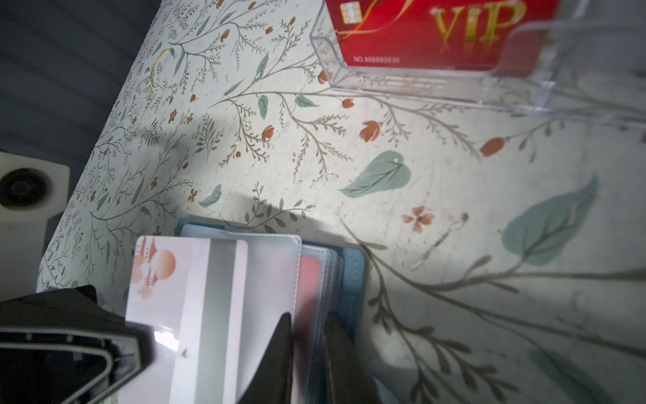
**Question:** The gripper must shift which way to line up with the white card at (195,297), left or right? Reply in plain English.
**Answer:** Measured against the claw, the white card at (195,297) lies left.

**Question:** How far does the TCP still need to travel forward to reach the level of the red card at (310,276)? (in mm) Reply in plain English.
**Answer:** The gripper's remaining advance to be level with the red card at (310,276) is 10 mm.

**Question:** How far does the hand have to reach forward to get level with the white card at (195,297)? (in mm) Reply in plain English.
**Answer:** The white card at (195,297) lies ahead of the gripper tips, along the gripper axis, by 8 mm.

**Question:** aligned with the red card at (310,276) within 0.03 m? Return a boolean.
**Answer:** true

